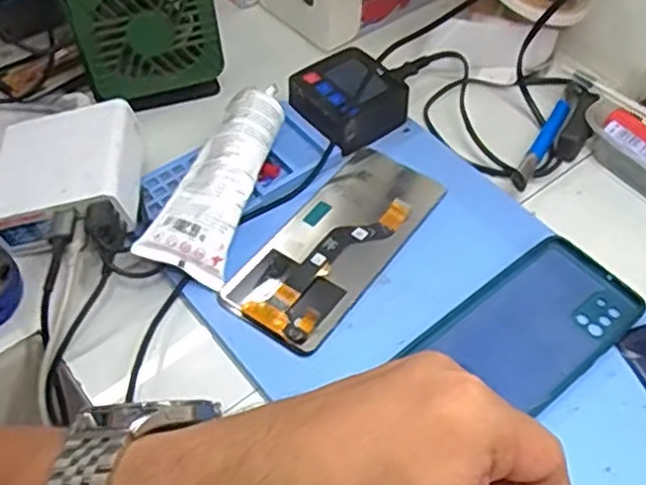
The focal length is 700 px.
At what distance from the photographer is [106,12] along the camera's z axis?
0.47m

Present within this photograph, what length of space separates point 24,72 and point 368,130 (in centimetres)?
26.5

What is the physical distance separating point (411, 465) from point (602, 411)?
0.23 meters

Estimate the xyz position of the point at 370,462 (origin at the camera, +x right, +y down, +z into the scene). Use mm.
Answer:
(14, 63, 198)

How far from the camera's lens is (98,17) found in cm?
47.3

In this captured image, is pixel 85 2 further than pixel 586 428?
Yes

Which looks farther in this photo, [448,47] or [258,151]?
[448,47]

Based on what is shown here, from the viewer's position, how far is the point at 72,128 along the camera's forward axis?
45.8 cm

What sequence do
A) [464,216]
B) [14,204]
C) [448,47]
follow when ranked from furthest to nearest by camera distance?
[448,47] → [464,216] → [14,204]

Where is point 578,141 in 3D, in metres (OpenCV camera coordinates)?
(0.187, -0.074, 0.502)

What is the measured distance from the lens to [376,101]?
0.50 m

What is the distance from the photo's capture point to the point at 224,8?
61.9 cm

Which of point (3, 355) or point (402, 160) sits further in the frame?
point (402, 160)

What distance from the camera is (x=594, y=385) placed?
394mm

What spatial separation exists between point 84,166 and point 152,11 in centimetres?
12.4

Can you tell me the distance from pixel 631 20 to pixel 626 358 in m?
0.32

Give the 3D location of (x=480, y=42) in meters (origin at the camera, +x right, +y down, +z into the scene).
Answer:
(0.126, -0.160, 0.551)

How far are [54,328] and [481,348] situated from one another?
0.799 feet

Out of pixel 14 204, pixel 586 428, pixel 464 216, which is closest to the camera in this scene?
pixel 586 428

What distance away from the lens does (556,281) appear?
434 mm

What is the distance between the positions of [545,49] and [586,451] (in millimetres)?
333

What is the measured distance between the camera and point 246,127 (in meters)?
0.46

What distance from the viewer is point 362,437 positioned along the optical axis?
0.20 metres
